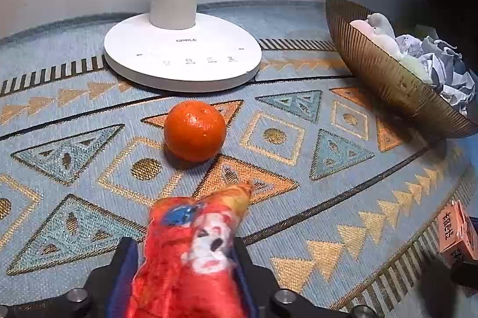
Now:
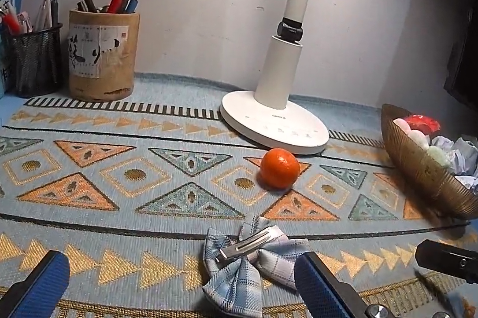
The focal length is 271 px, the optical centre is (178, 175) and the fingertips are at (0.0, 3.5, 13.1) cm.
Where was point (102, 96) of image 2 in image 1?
out of view
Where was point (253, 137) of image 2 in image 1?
[152, 83]
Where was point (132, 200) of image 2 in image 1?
[1, 256]
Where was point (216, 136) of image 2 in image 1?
[101, 97]
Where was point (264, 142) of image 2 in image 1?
[169, 87]
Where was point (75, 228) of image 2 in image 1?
out of view
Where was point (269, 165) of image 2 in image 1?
[178, 135]
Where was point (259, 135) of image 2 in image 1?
[159, 79]
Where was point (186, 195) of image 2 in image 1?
[64, 223]
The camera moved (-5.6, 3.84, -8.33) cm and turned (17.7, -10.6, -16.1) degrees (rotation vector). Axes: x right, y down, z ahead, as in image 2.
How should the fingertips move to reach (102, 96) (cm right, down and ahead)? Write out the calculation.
In image 1: out of view, so can't triangulate
Estimated depth ≈ 33.4 cm
Right of the camera ≈ -9.9 cm
Down from the camera ≈ -10.4 cm
From the fingertips = (right, down, depth) − fingertips = (-9.9, -10.4, 33.4) − (0.0, 3.5, 13.1) = (-9.9, -13.9, 20.3) cm
Between the fingers? no
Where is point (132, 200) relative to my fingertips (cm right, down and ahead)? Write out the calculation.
In image 1: (1, 256)
Lens distortion: too large to triangulate
Estimated depth ≈ 21.0 cm
Right of the camera = (x − centre x) × depth / focal length = (132 − 178) × 21.0 / 271 = -3.6 cm
Down from the camera = (y − centre y) × depth / focal length = (200 − 175) × 21.0 / 271 = 1.9 cm
From the fingertips = (right, down, depth) − fingertips = (-3.6, 1.9, 21.0) − (0.0, 3.5, 13.1) = (-3.6, -1.6, 7.9) cm
Between the fingers? no
